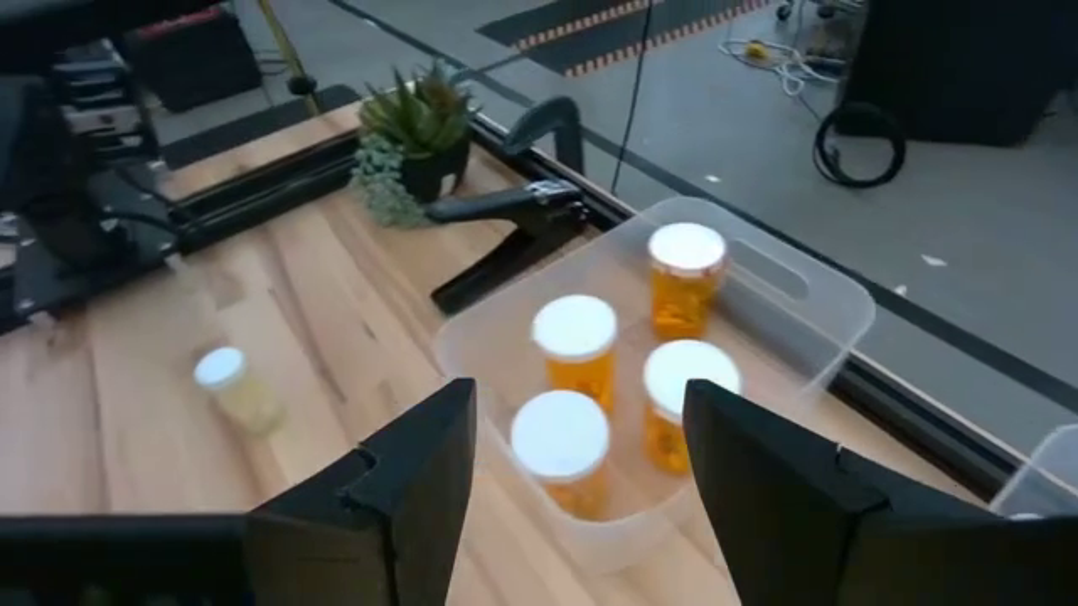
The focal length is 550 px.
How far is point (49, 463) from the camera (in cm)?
35.4
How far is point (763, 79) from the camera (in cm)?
242.3
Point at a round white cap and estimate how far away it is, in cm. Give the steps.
Position in the image: (575, 325)
Edge pixels: (533, 328), (615, 328)
Span in pixels = 615 - 533 = 82 px
Real span ~ 4.4 cm
Depth = focal length * real span / span in pixels = 550 * 4.4 / 82 = 29.5 cm
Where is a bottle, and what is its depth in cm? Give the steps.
Position in the image: (686, 244)
Edge pixels: (651, 281), (721, 281)
Span in pixels = 721 - 651 = 70 px
Real span ~ 4.2 cm
Depth = focal length * real span / span in pixels = 550 * 4.2 / 70 = 33.0 cm
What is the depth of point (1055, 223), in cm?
159.0
